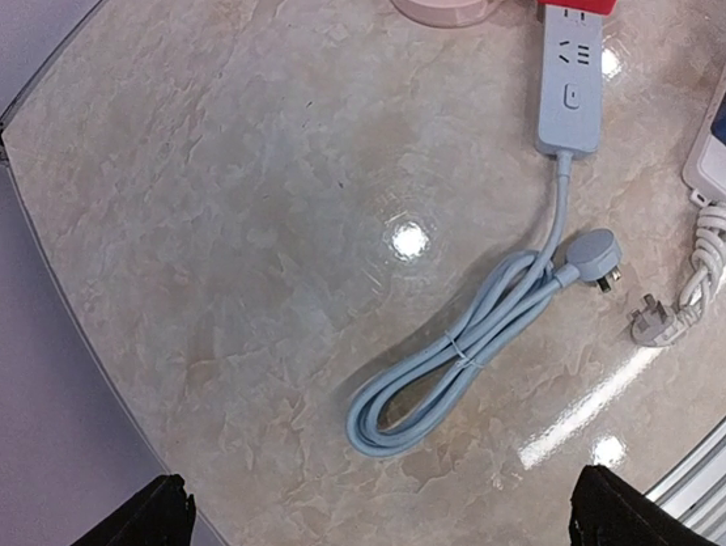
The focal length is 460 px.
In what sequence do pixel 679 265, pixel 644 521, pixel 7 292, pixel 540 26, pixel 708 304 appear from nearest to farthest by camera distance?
pixel 644 521 < pixel 708 304 < pixel 679 265 < pixel 540 26 < pixel 7 292

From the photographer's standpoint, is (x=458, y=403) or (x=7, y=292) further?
(x=7, y=292)

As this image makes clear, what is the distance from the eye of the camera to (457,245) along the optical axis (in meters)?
0.316

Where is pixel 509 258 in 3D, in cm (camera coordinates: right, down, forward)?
(9.6, -0.9, 29.3)

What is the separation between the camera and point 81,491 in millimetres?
306

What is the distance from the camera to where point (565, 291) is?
0.298 meters

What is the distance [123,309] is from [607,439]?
40.7 centimetres

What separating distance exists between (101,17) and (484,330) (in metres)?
0.510

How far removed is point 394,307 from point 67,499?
0.307 meters

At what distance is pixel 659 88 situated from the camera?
0.287 m

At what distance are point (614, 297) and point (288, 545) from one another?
1.038 feet

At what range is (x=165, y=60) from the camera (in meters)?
0.381

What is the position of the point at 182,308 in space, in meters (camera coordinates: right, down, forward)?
(-0.148, 0.029, 0.360)

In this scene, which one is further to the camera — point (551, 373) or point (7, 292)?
point (7, 292)

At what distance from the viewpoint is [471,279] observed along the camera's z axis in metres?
0.313

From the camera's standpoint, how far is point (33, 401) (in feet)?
1.067

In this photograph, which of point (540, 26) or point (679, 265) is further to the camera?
point (540, 26)

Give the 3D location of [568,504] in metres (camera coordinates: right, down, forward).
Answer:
(0.150, 0.170, 0.287)

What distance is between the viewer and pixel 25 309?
386 mm

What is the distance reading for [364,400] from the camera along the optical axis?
0.296 meters

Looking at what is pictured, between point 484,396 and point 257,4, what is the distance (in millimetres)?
379

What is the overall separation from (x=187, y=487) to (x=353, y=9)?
1.410 feet

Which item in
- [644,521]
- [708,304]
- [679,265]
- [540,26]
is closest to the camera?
[644,521]
